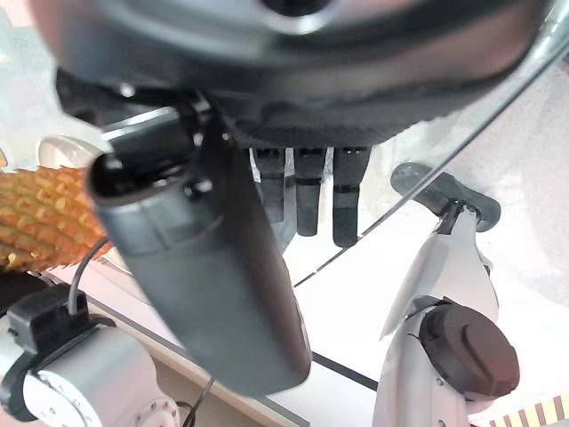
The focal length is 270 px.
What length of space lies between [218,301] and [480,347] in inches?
10.34

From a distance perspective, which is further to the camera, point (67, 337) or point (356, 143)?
point (67, 337)

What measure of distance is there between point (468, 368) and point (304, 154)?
0.220 metres

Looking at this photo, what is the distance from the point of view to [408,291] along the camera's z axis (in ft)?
1.014

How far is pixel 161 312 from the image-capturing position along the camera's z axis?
0.065m

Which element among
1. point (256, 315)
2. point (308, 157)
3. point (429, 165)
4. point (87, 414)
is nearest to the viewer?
point (256, 315)

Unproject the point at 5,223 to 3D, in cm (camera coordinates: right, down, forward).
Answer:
(-23.3, 0.2, 22.2)

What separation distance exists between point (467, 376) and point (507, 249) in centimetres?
47.6

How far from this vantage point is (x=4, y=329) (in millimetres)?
194

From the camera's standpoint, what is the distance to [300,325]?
0.294 ft

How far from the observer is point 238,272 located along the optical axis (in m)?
0.061

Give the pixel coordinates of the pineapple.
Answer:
[44,222]

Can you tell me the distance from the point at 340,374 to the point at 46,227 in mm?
965

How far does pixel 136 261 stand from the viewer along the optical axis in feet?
0.181

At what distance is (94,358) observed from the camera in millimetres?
198

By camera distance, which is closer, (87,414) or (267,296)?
(267,296)

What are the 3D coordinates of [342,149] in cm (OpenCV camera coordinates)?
(2.5, -3.0, 11.2)

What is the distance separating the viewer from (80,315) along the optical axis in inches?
8.39
